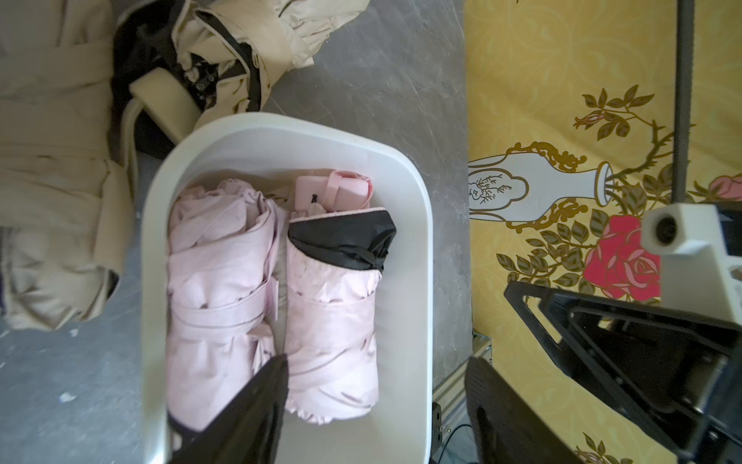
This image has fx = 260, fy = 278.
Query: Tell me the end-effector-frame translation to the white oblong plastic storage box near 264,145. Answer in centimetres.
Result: 5.5 left, then 6.2 up, then 7.2 forward
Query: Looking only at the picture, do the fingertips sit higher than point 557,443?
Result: yep
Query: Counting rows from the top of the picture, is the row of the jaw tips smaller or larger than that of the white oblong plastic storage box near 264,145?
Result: larger
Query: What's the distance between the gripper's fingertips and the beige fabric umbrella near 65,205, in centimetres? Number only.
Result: 16.6
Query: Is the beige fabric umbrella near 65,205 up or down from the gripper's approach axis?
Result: up
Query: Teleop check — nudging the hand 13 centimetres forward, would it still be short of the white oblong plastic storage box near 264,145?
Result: nope
